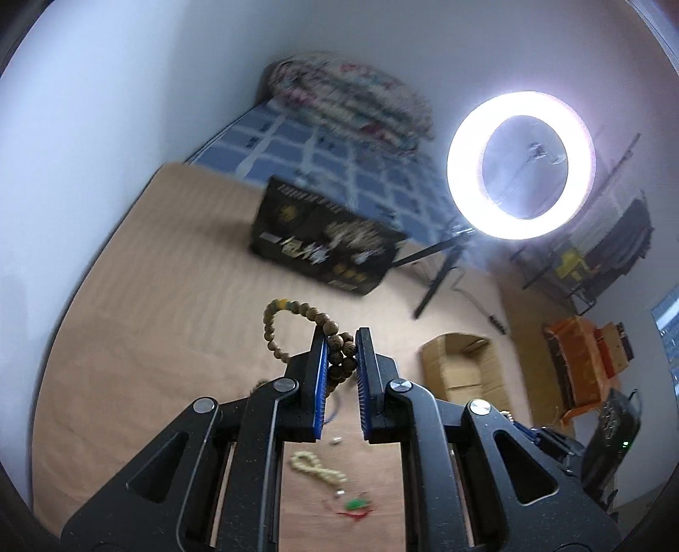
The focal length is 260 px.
At full length, the black snack bag measures close to 23 cm.
A straight line from the black snack bag seen at 300,230 to the cardboard box seen at 461,364 would be 40 cm long.
The depth of the cardboard box seen at 461,364 is 46 cm.
